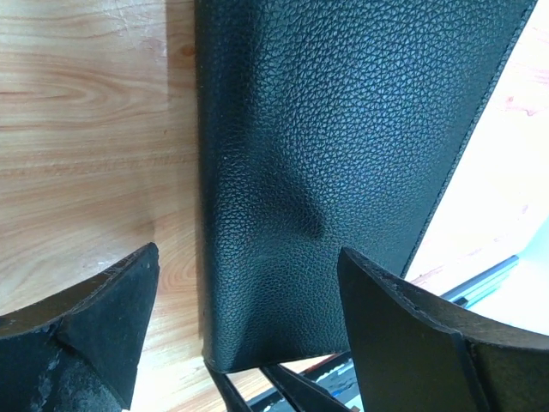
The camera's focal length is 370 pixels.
What depth would a depth sensor at the camera report for point (370, 372)? Tell me briefly.
Answer:
Close to 11.1 centimeters.
What depth would a depth sensor at the camera report for point (182, 53)? Tell me briefly.
Answer:
Close to 12.1 centimeters.
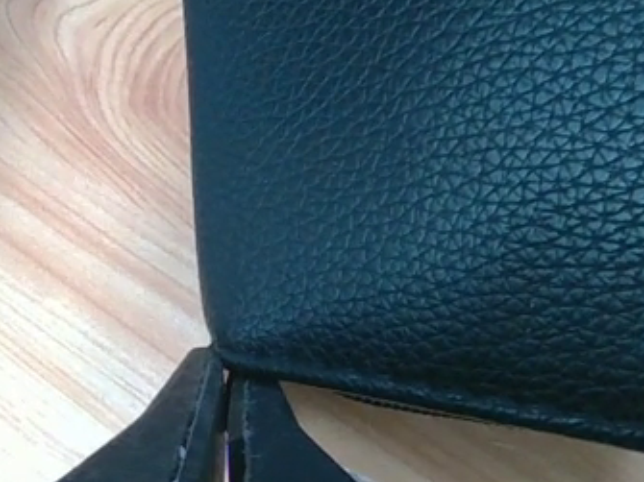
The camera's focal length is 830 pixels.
What depth would a depth sensor at the camera report for point (483, 417)? Tell me briefly.
Answer:
Close to 10.9 centimeters.
What depth would a depth sensor at the camera report for point (489, 237)? Tell me briefly.
Answer:
Close to 10.9 centimeters.
